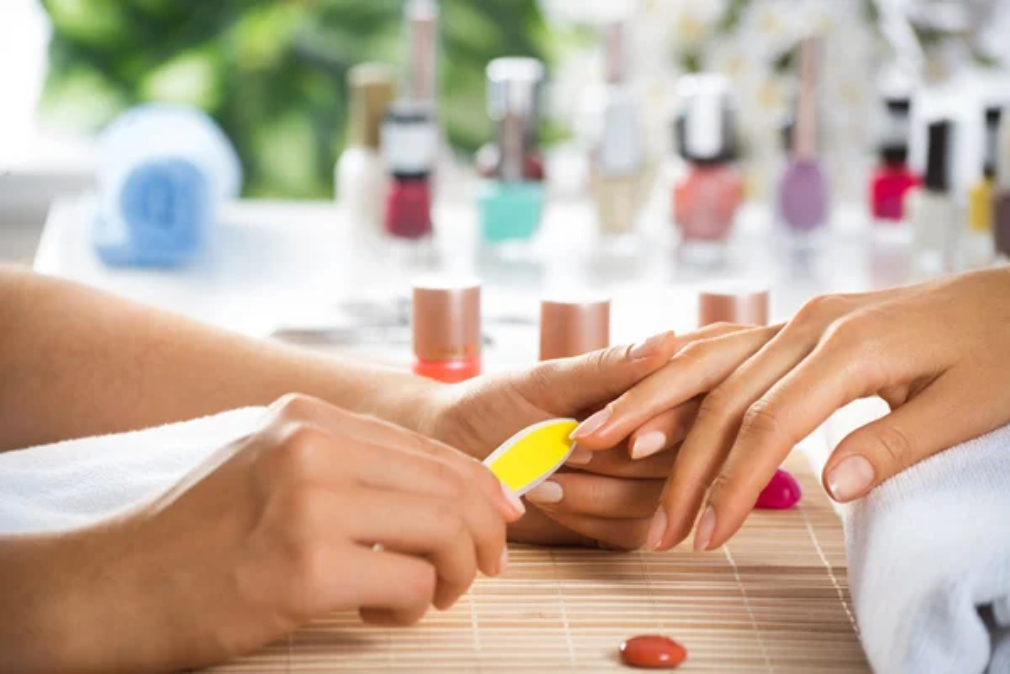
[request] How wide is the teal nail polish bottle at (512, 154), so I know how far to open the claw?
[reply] 3 cm.
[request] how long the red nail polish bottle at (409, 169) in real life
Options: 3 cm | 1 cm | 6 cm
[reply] 6 cm
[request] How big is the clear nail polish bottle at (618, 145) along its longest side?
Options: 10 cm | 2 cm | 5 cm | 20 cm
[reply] 10 cm
